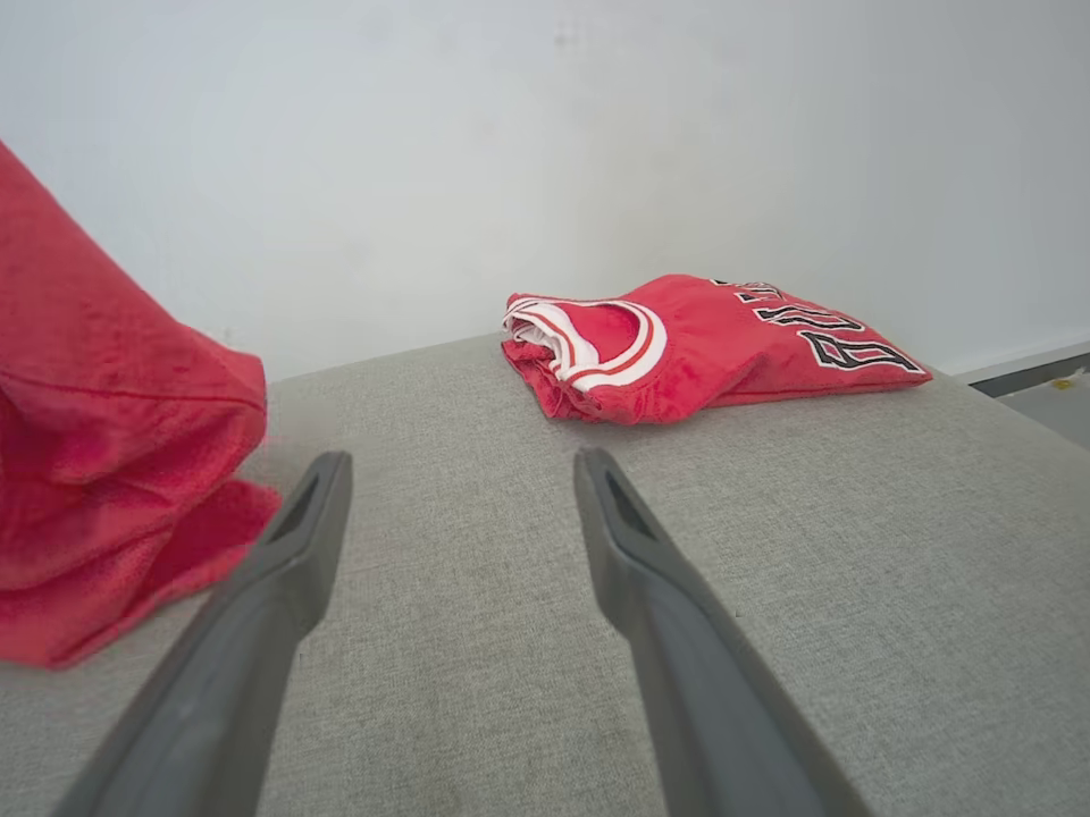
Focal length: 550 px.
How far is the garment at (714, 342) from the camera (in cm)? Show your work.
Real span ≈ 20.4 cm
Edges: (515, 368), (864, 324)
Apparent span = √((864 − 515)² + (368 − 324)²) = 352 px
Depth = focal length × real span / apparent span = 550 × 20.4 / 352 = 31.9 cm
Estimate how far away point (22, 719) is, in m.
0.196
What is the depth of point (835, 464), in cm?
24.7
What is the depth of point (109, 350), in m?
0.176
